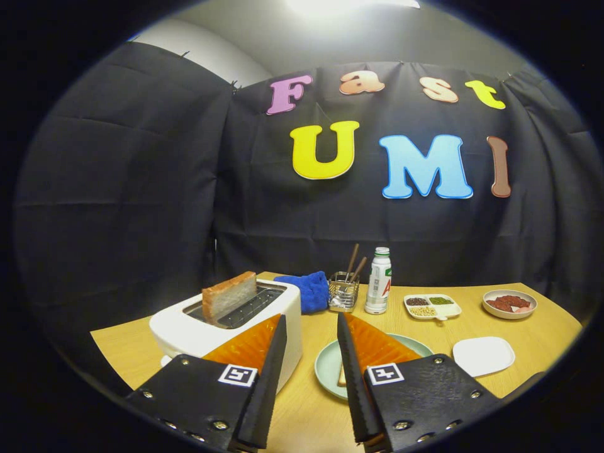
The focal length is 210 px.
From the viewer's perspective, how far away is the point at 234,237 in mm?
947

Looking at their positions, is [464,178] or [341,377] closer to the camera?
[341,377]

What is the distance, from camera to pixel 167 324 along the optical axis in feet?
0.511

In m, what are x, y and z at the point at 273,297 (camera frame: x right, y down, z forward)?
(-0.041, 0.112, 0.268)

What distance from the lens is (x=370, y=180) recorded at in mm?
710

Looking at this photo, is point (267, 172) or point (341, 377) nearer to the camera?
point (341, 377)

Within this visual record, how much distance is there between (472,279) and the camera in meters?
0.558

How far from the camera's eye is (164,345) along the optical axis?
136mm

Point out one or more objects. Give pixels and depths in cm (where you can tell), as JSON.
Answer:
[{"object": "toaster", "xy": [183, 330], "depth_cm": 15.2}, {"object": "bread slice", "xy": [229, 296]}]

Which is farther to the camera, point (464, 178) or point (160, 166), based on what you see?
point (160, 166)

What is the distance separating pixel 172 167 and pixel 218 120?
422mm

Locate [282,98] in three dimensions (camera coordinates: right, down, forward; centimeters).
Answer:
(-11.7, -77.3, 87.9)

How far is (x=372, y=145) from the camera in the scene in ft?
2.312

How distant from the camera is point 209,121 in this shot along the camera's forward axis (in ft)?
2.923

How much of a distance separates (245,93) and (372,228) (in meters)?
1.149

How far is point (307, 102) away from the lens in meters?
0.824

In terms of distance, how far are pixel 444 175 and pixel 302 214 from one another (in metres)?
0.573

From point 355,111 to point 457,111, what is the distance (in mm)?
458
